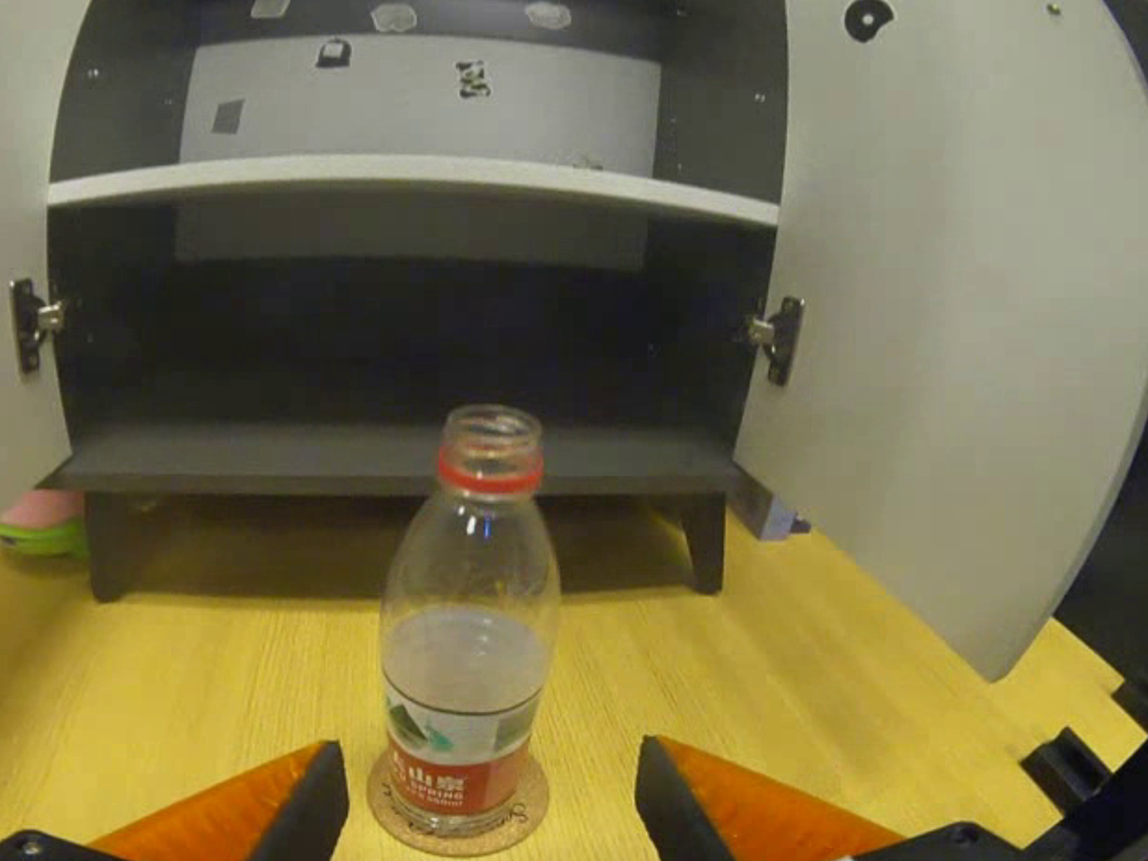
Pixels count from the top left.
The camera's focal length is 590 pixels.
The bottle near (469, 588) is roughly 5.6 cm across.
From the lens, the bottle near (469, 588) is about 16.8 cm away.
